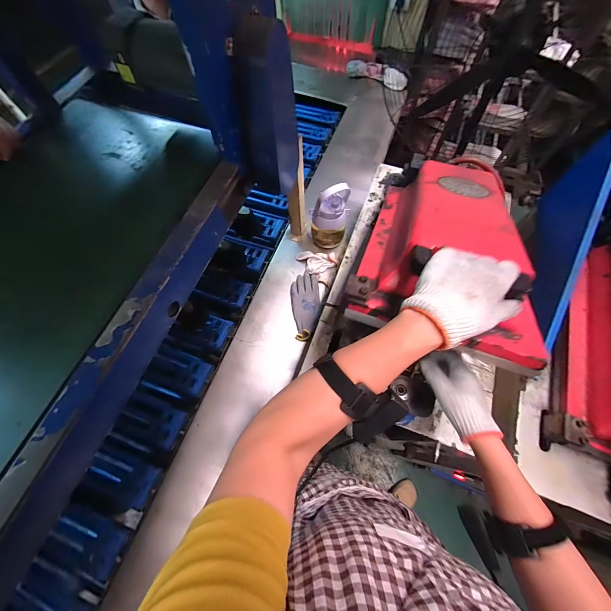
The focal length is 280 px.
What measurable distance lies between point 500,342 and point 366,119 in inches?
47.96

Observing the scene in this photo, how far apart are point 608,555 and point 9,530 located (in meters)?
1.75

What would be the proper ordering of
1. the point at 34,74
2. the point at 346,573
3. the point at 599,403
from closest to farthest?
1. the point at 346,573
2. the point at 599,403
3. the point at 34,74

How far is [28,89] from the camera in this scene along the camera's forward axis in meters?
0.59

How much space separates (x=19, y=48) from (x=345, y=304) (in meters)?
0.80

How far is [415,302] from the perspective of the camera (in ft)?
1.04

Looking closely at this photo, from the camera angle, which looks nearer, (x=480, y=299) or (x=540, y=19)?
(x=480, y=299)

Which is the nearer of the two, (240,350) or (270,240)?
(240,350)

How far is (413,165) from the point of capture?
751 millimetres

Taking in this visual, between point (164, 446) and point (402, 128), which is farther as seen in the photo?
point (402, 128)

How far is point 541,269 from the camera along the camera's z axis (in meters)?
0.74

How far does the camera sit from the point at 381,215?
26.08 inches

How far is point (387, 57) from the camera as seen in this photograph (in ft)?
4.94

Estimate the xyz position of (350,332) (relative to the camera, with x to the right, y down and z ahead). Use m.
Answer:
(0.106, 0.064, 0.663)

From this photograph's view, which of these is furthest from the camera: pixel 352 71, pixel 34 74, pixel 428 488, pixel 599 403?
pixel 352 71

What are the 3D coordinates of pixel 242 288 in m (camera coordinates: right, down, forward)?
(-0.202, -0.054, 0.910)

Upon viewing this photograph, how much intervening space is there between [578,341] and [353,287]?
21.66 inches

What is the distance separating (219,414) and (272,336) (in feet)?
0.81

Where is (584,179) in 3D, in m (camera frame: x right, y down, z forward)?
(0.658, -0.298, 0.665)

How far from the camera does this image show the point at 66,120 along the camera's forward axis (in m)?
0.60

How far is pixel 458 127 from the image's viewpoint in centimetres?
164.4

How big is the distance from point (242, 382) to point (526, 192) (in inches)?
99.61

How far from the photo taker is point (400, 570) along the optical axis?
0.25 metres
